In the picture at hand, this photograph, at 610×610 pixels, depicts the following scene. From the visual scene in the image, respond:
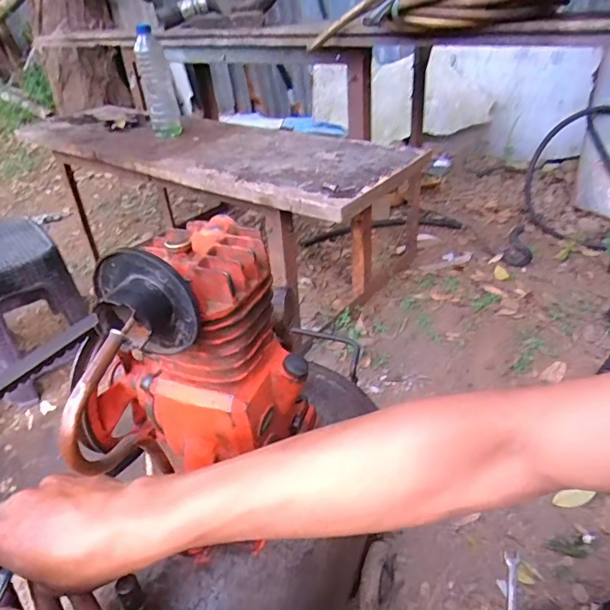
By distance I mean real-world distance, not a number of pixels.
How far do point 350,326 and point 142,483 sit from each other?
0.864 m

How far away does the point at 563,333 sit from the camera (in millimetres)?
1051

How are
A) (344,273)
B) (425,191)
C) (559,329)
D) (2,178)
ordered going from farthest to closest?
1. (2,178)
2. (425,191)
3. (344,273)
4. (559,329)

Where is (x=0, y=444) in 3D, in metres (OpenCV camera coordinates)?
(-0.576, 0.264, 0.906)

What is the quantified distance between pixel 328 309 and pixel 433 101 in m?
1.093

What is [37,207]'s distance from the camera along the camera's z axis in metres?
1.909

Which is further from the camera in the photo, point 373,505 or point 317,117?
point 317,117

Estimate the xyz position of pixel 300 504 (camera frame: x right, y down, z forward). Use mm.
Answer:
(-3, 121, 290)

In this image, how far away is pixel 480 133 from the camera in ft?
6.379

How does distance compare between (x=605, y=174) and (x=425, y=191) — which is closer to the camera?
(x=605, y=174)

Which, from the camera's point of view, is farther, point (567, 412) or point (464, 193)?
point (464, 193)

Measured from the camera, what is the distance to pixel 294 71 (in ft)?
7.345

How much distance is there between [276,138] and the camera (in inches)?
39.68

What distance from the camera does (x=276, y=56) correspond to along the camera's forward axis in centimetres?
100.3

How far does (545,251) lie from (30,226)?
1.339 m

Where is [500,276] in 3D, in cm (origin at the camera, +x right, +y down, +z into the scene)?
(53.3, -7.7, 130.4)

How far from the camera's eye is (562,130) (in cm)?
154.8

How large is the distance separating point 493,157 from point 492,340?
1145mm

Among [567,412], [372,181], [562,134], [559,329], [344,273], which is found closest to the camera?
[567,412]

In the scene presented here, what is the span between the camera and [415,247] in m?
1.462

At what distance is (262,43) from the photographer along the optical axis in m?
0.973

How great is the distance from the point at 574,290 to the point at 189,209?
1316 mm

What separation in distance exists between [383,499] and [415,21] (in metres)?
0.694
